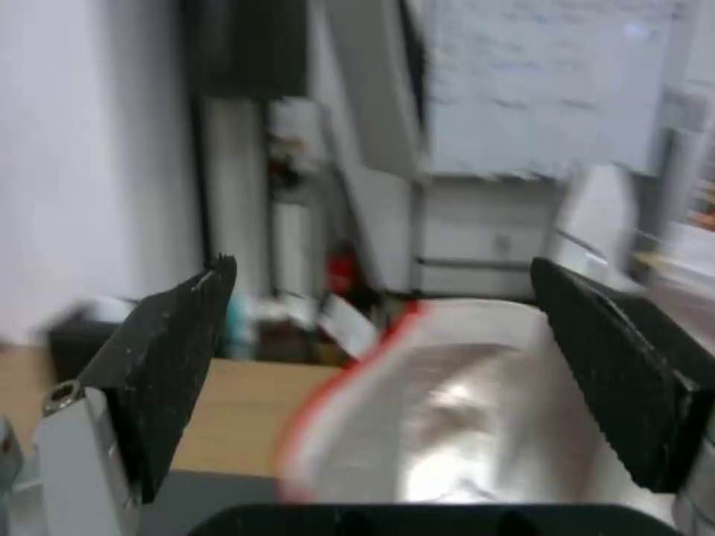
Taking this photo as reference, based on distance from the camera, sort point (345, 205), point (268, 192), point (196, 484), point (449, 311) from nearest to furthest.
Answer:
point (449, 311) → point (196, 484) → point (268, 192) → point (345, 205)

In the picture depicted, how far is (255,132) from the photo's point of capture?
1.232m

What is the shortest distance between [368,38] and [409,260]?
174.0 centimetres

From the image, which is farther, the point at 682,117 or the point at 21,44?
the point at 682,117

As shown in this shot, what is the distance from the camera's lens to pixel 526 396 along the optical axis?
32.8 centimetres

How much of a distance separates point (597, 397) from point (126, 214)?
817 millimetres

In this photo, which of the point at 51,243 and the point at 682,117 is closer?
the point at 51,243

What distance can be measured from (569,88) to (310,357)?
2.445 m

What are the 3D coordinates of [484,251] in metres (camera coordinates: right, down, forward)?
(1.057, -0.089, 3.032)

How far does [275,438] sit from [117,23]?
63.5 cm

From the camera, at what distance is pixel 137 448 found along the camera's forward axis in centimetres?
7.5

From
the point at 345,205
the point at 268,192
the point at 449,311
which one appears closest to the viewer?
the point at 449,311

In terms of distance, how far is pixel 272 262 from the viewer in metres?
1.443

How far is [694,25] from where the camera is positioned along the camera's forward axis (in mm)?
2475

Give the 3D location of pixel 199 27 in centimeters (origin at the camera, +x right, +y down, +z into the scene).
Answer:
(-32.4, -36.6, 73.8)

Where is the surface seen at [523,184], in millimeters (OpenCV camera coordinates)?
(1324, -491, 2887)

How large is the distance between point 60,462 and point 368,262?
9.682 feet

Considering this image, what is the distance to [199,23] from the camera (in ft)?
2.412

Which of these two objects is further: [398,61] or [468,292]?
[468,292]

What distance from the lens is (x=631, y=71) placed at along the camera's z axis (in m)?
2.519

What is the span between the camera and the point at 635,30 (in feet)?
8.023

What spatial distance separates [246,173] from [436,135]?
1.758 metres

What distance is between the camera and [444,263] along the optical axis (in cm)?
300.7
